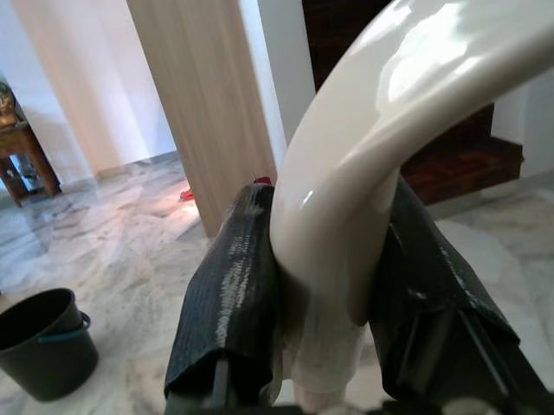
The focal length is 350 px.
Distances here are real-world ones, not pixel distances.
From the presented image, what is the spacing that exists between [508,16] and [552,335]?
3.903 ft

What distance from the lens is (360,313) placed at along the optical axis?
0.239 feet

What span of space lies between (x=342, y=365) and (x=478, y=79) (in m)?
0.075

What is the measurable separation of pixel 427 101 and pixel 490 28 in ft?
0.053

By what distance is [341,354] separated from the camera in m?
0.085

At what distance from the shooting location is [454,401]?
0.299ft

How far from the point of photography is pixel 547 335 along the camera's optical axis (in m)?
0.942

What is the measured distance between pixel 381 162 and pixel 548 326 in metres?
1.188

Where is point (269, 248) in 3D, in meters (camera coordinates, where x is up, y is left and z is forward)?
(-0.009, 0.001, 0.067)

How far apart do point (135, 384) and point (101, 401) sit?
0.100 metres

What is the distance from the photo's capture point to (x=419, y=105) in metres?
0.075

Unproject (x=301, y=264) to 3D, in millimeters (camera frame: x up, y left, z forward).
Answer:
(-11, -4, 62)

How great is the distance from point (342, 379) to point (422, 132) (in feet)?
0.232

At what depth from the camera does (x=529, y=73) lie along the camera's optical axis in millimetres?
71

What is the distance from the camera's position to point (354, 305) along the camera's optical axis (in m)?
0.070

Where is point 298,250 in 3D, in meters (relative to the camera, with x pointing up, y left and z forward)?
(-0.009, -0.004, 0.062)

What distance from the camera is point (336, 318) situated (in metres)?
0.071

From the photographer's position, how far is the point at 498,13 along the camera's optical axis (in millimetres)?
63
